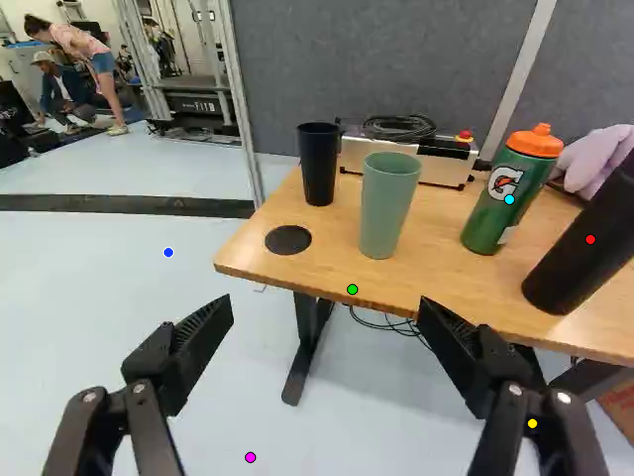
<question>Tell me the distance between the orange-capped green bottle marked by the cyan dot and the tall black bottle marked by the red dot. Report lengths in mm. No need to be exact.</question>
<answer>117 mm</answer>
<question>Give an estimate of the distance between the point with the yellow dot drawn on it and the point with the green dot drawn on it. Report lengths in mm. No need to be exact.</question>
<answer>286 mm</answer>
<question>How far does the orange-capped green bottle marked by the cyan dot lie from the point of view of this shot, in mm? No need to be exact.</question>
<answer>367 mm</answer>
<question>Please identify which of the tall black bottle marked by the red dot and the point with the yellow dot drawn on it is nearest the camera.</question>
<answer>The point with the yellow dot drawn on it</answer>
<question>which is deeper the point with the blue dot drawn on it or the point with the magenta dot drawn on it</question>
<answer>The point with the blue dot drawn on it</answer>
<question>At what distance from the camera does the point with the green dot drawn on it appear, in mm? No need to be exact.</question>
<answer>380 mm</answer>
